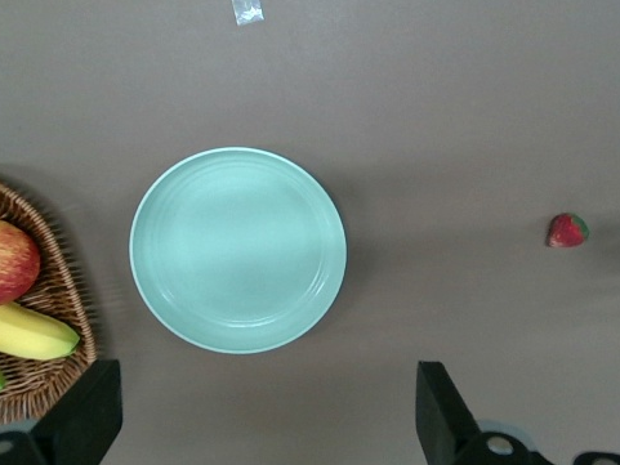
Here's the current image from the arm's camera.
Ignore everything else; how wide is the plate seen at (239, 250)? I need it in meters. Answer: 0.199 m
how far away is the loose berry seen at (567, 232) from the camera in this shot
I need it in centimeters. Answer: 46.9 cm
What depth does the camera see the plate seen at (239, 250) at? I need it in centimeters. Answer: 47.9 cm
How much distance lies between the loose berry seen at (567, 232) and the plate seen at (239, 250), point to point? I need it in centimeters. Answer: 31.2 cm
